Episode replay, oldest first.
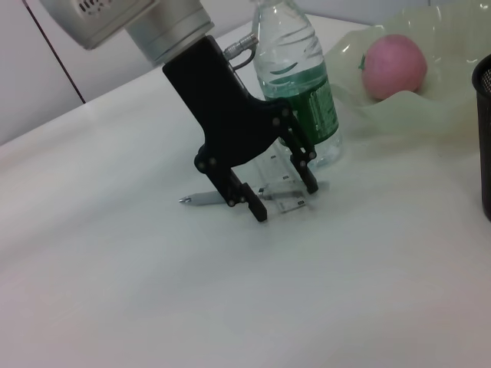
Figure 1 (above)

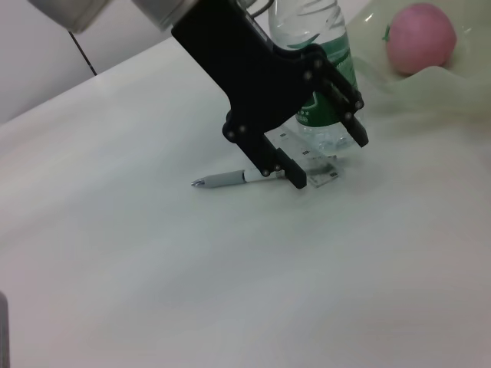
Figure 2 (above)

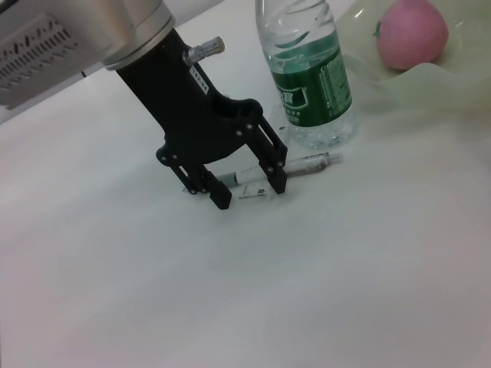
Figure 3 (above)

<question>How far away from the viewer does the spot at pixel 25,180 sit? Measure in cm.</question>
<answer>57.6cm.</answer>
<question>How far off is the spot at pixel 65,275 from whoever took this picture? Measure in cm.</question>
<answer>41.1cm.</answer>
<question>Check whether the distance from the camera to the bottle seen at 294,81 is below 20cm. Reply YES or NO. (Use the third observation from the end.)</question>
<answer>NO.</answer>
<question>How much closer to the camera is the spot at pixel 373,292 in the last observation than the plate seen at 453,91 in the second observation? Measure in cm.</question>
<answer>7.2cm.</answer>
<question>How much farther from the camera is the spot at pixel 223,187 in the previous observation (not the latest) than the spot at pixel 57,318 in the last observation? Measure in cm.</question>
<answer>6.3cm.</answer>
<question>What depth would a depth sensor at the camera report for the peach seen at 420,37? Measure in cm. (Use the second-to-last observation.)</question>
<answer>43.2cm.</answer>
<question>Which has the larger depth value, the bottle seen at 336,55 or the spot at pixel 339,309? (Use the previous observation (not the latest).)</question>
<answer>The bottle seen at 336,55.</answer>
